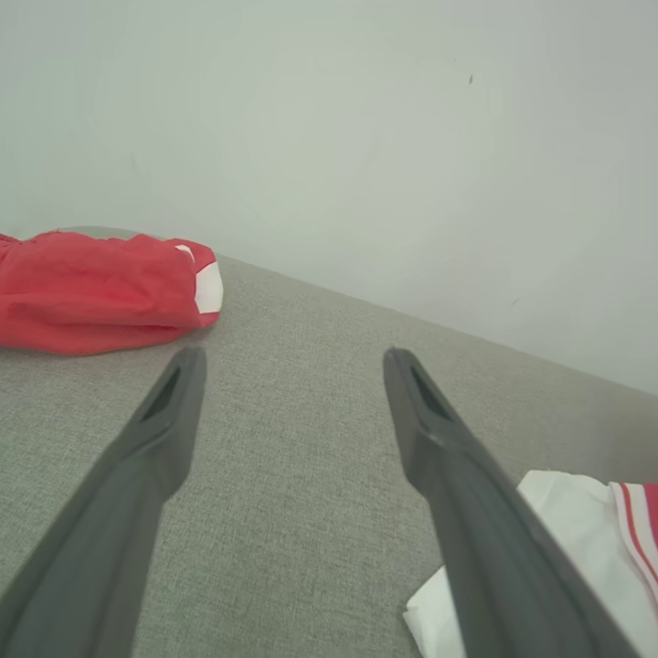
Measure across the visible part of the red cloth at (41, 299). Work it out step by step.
Real size ~ 7.7 cm
Endpoints: (37, 349), (48, 233)
Size in pixels = sqrt((48 - 37)**2 + (349 - 233)**2) = 117 px
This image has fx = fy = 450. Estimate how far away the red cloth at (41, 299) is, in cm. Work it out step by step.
Distance from the camera = focal length * real size / size in pixels = 450 * 7.7 / 117 = 29.6 cm
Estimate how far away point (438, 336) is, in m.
0.44
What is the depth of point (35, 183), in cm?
69.2
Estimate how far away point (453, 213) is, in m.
0.60
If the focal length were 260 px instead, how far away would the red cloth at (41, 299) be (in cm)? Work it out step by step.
Distance from the camera = focal length * real size / size in pixels = 260 * 7.7 / 117 = 17.1 cm
